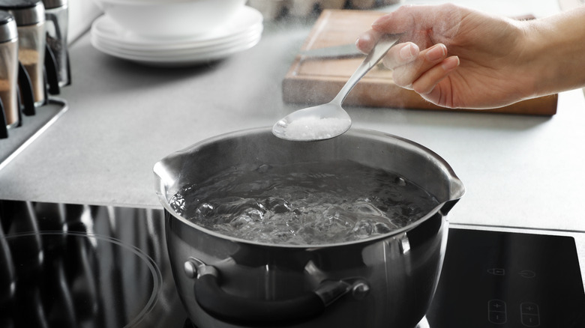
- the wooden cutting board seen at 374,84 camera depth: 99.4 cm
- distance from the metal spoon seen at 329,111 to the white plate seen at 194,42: 33.3 cm
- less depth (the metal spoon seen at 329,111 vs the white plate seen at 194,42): The metal spoon
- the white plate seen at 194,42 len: 19.3 cm
